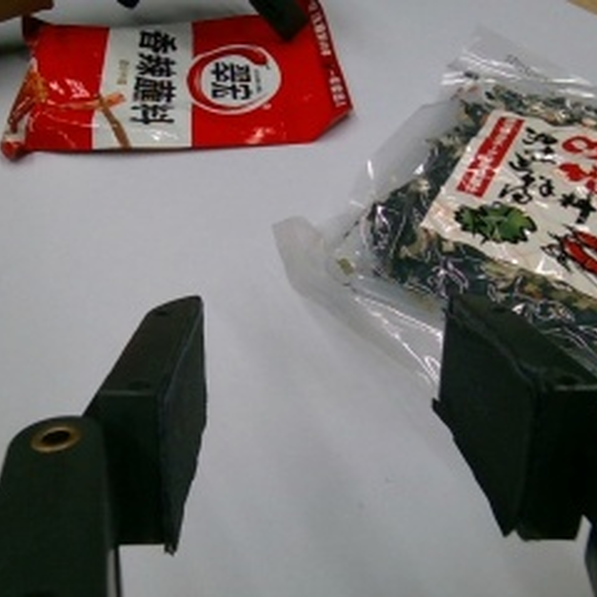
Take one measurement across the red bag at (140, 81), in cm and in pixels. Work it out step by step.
Physical size: about 20.3 cm
Edges: (20, 89), (340, 69)
Size in the image = sqrt((340 - 20)^2 + (89 - 69)^2) = 321 px
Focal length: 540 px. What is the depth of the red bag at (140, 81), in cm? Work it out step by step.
Depth = focal length * physical size / size in the image = 540 * 20.3 / 321 = 34.1 cm
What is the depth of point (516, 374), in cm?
7.5
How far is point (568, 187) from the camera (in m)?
0.265
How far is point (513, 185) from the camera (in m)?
0.264
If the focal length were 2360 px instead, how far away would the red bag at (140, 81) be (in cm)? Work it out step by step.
Depth = focal length * physical size / size in the image = 2360 * 20.3 / 321 = 149.2 cm
